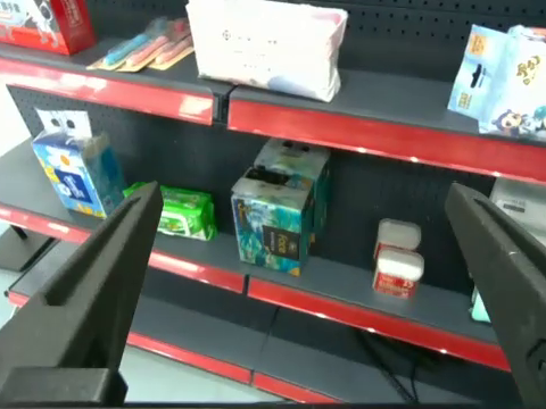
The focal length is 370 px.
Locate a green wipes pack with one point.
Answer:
(171, 213)

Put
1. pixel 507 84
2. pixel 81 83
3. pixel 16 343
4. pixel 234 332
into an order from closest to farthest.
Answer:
pixel 16 343
pixel 507 84
pixel 81 83
pixel 234 332

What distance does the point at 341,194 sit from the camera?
809mm

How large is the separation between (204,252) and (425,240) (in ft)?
1.520

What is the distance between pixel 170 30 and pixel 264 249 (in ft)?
1.389

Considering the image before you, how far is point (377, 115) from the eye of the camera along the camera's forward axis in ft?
1.493

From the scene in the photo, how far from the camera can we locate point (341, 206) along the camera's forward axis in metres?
0.823

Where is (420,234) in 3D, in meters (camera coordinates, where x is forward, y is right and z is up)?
(0.735, 0.290, -0.060)

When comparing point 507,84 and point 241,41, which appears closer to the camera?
point 507,84

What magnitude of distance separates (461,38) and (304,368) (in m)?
0.790

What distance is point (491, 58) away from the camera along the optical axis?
0.412 metres

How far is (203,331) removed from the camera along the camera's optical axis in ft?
3.261

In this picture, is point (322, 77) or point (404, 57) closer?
point (322, 77)

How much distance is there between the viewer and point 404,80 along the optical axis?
0.535m

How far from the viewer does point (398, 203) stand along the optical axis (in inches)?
30.51

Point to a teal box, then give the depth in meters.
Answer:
(279, 216), 0.650 meters

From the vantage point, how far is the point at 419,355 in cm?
96.5

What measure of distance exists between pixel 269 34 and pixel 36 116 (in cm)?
80.6

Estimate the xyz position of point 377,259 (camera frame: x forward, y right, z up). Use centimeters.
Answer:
(71.5, 20.0, -10.6)
